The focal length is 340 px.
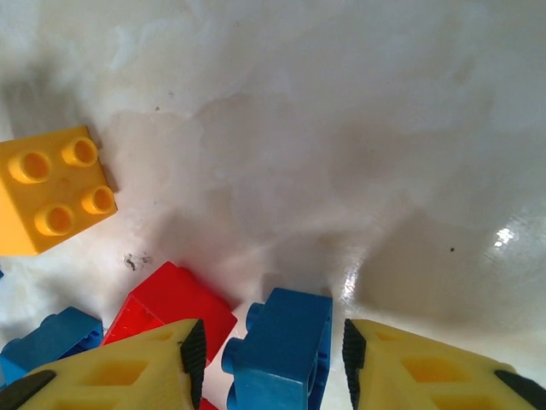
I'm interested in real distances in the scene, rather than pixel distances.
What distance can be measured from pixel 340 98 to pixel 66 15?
85 mm

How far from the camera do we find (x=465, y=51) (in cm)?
6.9

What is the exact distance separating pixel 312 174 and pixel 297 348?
0.147 ft

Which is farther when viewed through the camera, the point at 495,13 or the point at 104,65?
the point at 104,65

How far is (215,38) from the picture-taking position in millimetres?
85

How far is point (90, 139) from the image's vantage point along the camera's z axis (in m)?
0.112

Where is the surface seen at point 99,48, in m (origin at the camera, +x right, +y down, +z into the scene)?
(-0.051, -0.047, 0.098)

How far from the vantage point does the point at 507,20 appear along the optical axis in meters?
0.065

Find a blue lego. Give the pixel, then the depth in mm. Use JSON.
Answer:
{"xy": [286, 329], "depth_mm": 90}

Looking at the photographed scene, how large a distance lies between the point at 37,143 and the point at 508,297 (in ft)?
0.439

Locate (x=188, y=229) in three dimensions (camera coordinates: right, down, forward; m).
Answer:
(-0.028, 0.007, 0.113)

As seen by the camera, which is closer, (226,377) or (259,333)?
(259,333)

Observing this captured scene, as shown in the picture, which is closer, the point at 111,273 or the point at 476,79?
the point at 476,79

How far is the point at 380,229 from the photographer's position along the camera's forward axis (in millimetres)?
90

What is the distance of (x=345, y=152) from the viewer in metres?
0.085

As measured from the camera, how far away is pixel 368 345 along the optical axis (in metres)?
0.074

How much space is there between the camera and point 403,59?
0.240 ft
